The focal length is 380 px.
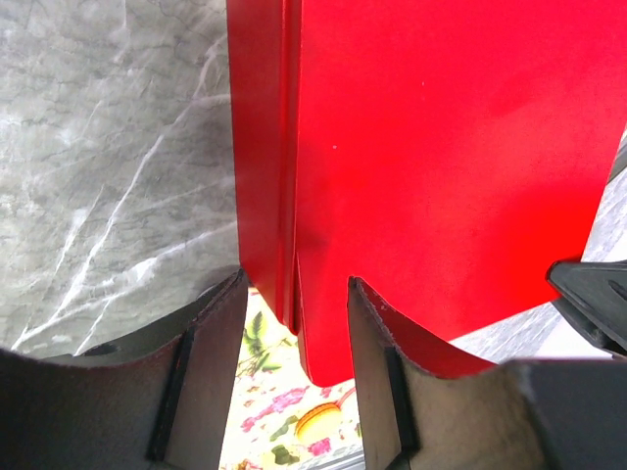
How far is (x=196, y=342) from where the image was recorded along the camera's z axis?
85 mm

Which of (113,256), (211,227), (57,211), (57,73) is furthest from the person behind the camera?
(211,227)

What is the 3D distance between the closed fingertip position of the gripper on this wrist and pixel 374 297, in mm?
40

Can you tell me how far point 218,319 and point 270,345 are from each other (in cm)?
19.0

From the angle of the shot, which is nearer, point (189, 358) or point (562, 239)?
point (189, 358)

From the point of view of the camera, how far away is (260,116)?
0.154 m

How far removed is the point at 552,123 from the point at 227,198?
0.172 m

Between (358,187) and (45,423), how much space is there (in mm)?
133

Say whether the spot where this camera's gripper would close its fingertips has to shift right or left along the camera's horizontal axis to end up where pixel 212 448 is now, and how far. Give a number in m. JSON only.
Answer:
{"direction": "left", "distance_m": 0.021}

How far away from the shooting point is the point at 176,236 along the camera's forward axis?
207 mm

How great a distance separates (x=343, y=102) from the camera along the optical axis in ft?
0.454

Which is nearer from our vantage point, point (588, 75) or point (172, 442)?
point (172, 442)

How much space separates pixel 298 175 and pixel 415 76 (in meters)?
0.059

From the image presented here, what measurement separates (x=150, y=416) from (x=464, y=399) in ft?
0.159

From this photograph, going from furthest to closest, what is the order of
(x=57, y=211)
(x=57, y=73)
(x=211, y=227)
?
(x=211, y=227) > (x=57, y=211) > (x=57, y=73)

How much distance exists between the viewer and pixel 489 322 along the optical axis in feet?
0.790

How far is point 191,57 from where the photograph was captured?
16.8 centimetres

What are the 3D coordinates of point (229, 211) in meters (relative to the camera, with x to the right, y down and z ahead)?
(-0.047, -0.014, 0.217)

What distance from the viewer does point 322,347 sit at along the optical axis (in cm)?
19.2

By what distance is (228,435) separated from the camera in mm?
317

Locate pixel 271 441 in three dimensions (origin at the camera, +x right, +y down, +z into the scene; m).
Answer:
(-0.038, 0.190, 0.355)

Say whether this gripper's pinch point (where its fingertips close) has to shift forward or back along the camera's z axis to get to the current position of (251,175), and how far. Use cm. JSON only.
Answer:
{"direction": "forward", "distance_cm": 3.1}

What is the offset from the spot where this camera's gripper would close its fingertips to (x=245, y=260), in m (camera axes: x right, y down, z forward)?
(-0.033, -0.004, 0.074)

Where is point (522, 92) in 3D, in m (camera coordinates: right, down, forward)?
(0.097, -0.067, 0.175)

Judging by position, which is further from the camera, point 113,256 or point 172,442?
point 113,256

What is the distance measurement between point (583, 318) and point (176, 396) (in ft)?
0.954

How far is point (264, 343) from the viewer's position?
28.1cm
